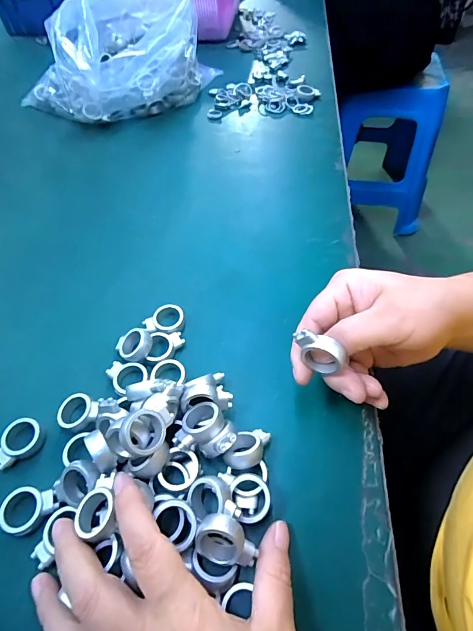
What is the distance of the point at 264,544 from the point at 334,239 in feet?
0.883

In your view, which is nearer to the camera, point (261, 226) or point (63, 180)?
point (261, 226)

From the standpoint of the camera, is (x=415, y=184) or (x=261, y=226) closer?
(x=261, y=226)

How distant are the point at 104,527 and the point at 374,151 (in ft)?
5.413

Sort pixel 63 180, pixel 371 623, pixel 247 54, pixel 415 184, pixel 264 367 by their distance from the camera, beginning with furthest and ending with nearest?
1. pixel 415 184
2. pixel 247 54
3. pixel 63 180
4. pixel 264 367
5. pixel 371 623

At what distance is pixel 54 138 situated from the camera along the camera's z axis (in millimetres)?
497

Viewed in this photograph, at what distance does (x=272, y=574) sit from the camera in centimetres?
20.2

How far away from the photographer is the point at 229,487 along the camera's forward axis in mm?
230

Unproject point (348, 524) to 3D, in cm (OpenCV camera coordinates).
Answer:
(6.7, 12.6, 23.3)

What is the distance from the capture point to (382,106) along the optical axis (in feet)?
3.540

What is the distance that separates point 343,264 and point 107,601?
298mm

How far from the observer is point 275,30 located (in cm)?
66.0

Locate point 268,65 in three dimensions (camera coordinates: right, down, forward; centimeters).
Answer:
(5.2, -40.5, 59.4)

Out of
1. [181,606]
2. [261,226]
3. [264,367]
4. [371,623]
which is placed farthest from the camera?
[261,226]

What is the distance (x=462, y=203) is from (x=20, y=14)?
1536mm

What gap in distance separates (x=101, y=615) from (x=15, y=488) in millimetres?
110

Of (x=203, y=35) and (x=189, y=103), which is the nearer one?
(x=189, y=103)

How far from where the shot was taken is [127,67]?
0.476 metres

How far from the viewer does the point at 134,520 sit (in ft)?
0.639

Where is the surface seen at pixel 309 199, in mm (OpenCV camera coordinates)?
(81, -128, 411)

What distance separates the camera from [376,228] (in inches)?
53.85

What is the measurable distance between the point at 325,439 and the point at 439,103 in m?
1.167

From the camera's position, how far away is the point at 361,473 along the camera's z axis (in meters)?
0.249
